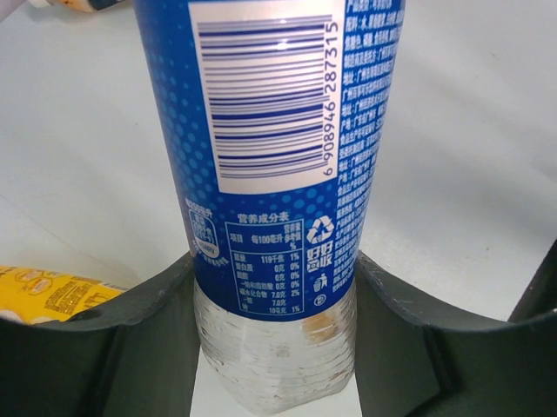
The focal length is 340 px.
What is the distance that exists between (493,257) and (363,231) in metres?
0.15

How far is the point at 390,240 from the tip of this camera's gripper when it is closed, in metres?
0.26

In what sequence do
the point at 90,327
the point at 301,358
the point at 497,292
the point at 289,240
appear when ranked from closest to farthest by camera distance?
the point at 90,327 → the point at 289,240 → the point at 301,358 → the point at 497,292

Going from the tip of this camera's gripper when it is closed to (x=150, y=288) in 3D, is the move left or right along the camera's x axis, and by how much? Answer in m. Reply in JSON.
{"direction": "left", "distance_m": 0.035}

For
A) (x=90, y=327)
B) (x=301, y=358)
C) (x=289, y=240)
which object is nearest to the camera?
(x=90, y=327)

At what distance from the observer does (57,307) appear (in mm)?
293

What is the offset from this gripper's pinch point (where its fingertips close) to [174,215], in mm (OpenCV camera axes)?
(-117, -13, 228)

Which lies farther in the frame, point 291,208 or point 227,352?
point 227,352

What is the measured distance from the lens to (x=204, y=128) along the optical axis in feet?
0.23

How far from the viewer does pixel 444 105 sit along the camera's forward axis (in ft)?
1.35

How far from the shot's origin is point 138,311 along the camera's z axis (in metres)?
0.08

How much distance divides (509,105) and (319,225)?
0.44 m

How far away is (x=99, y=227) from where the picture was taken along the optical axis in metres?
0.37

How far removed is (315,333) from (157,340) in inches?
1.88

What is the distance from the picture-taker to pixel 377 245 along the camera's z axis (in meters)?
0.37

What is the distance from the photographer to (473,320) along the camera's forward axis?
0.07 meters

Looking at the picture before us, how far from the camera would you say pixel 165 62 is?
67mm

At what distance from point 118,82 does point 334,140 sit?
420mm

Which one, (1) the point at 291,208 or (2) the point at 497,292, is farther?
(2) the point at 497,292

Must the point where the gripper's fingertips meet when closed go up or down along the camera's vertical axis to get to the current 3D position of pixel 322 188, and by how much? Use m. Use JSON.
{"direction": "up", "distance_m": 0.023}

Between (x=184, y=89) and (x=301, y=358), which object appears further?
(x=301, y=358)

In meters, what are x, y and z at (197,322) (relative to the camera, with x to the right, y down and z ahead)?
(-0.029, 0.038, 0.116)

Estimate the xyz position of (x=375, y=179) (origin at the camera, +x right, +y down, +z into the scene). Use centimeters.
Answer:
(10.7, -3.7, 38.9)

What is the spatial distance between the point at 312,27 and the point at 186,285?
7.9cm

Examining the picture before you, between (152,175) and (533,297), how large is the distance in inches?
17.41

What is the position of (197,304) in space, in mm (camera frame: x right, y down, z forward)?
(-28, 31, 113)

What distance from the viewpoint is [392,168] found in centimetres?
39.2
